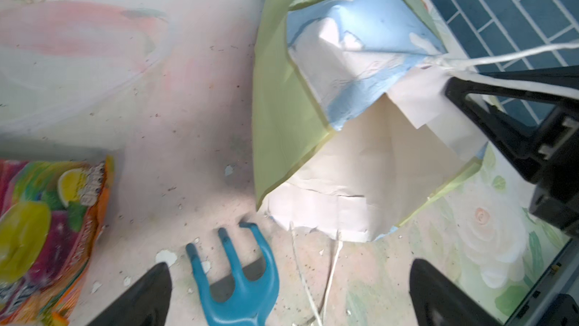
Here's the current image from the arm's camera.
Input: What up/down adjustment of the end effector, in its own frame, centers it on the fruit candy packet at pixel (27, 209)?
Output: down by 4.0 cm
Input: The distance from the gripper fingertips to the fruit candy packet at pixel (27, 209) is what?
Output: 21.1 cm
